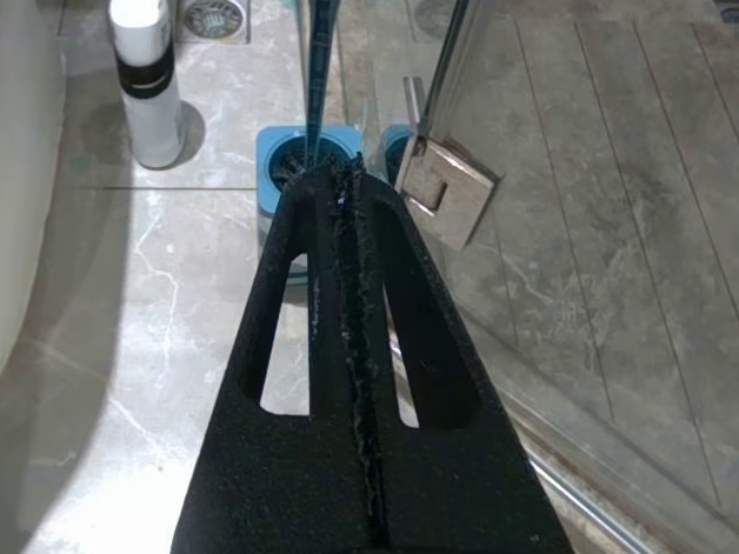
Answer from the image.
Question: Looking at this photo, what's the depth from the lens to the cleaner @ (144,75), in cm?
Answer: 67.7cm

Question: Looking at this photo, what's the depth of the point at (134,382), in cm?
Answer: 70.2cm

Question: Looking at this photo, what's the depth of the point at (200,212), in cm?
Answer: 78.2cm

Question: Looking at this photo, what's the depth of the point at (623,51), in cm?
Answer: 36.8cm

